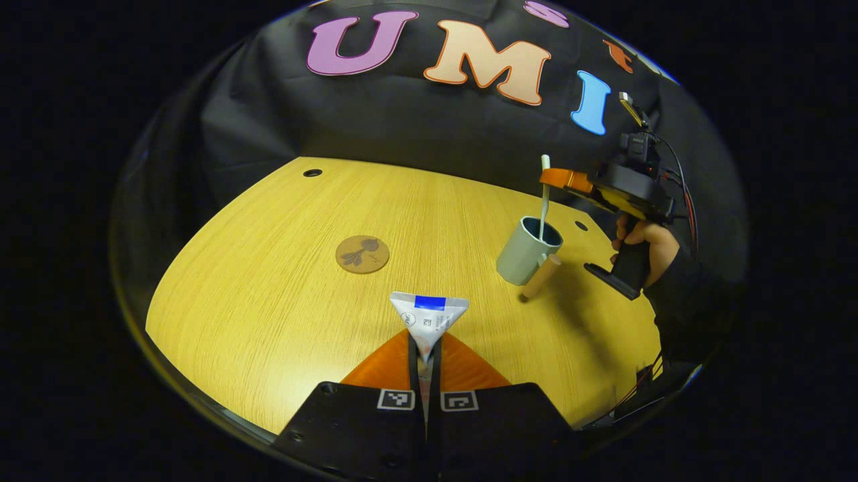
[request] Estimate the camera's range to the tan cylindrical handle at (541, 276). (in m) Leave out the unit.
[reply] 0.252
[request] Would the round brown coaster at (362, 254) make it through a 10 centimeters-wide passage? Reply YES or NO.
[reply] YES.
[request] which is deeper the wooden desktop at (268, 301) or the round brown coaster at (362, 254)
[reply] round brown coaster
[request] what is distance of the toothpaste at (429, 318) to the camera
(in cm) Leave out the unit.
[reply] 12.7
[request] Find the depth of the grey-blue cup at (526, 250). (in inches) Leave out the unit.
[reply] 11.0
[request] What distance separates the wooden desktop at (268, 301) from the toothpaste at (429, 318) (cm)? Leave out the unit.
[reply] 23.5
